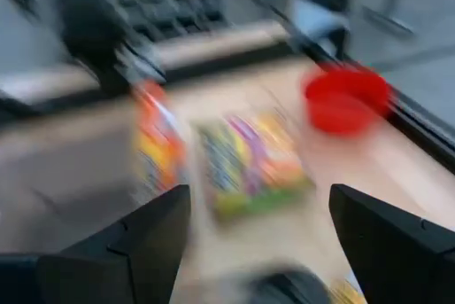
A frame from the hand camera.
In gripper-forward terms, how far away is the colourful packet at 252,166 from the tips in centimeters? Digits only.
18.8

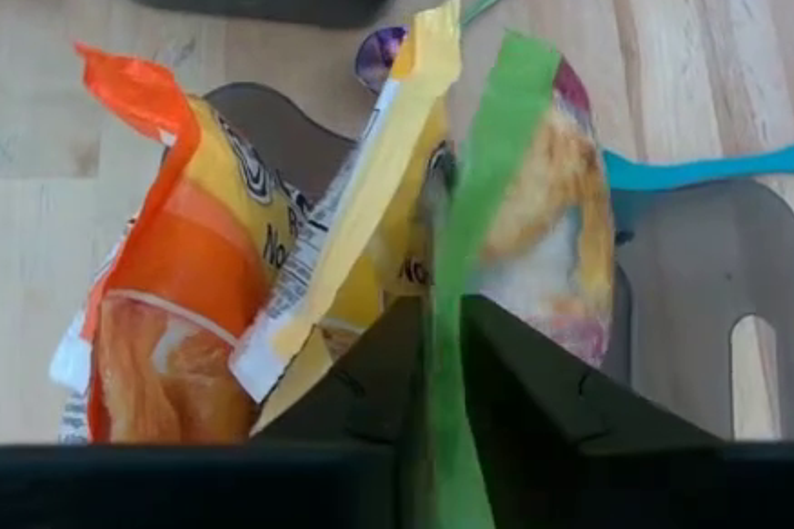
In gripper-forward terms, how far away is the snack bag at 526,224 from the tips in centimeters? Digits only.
1.0

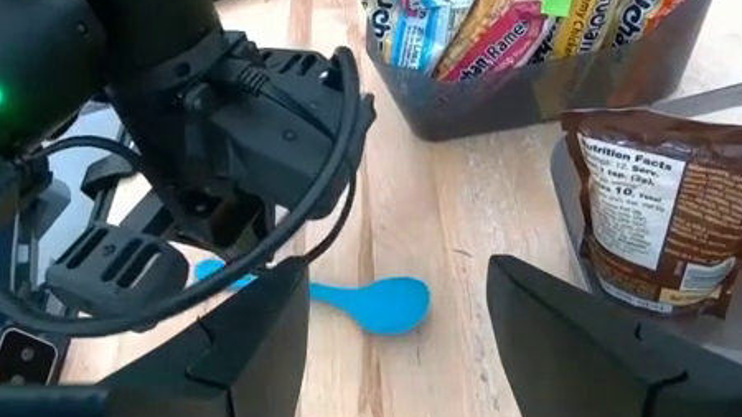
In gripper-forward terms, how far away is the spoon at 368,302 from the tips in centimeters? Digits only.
18.1

